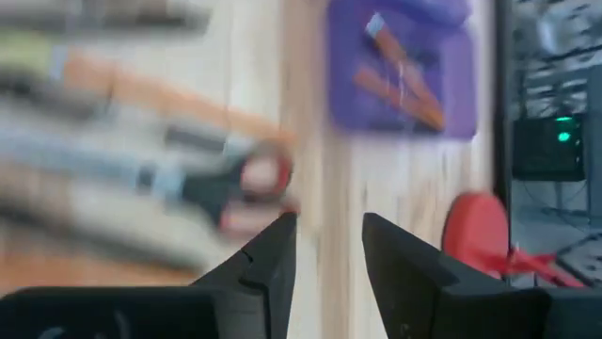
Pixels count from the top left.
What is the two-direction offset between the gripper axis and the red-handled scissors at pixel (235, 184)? Left: 6.0cm, down: 3.0cm
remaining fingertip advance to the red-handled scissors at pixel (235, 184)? 10.8cm
